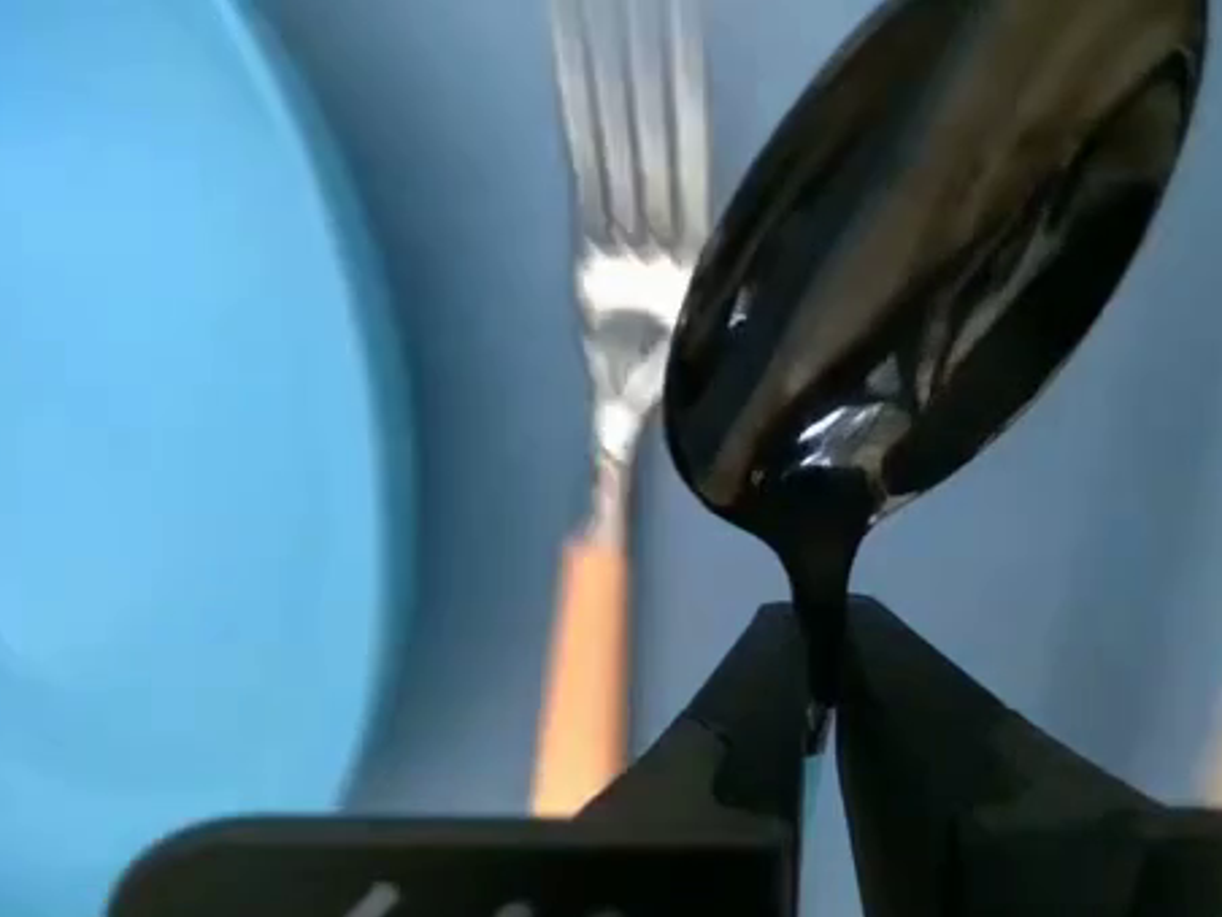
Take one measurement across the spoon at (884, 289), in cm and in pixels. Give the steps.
Physical size ≈ 3.9 cm
Opposite edges: (740, 195), (1039, 390)
Size in pixels = √((1039 − 740)² + (390 − 195)²) = 357 px
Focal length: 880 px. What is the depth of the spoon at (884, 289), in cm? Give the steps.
Distance = focal length × physical size / size in pixels = 880 × 3.9 / 357 = 9.6 cm
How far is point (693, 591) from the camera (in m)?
0.162
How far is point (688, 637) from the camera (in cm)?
16.4
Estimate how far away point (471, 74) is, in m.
0.156
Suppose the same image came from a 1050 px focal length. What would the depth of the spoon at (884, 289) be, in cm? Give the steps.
Distance = focal length × physical size / size in pixels = 1050 × 3.9 / 357 = 11.5 cm
